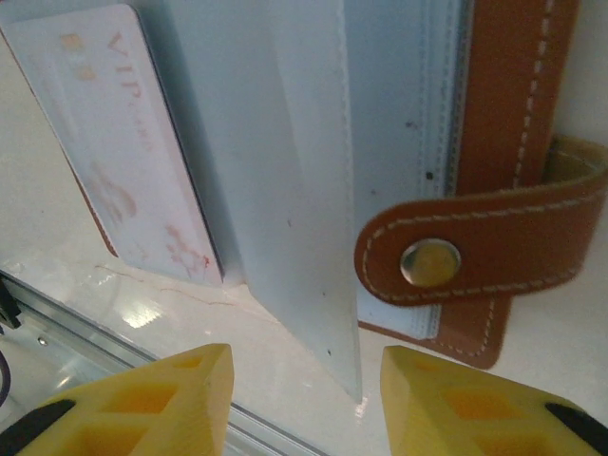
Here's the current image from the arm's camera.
[INFO] fingertips → the white credit card (inches): 3.9
[INFO] left or right from the fingertips to the brown wallet seen at 505,225: right
[INFO] Image vertical correction to aim the gripper at the brown wallet seen at 505,225: up
[INFO] lens-to-brown wallet seen at 505,225 distance (inches): 2.5
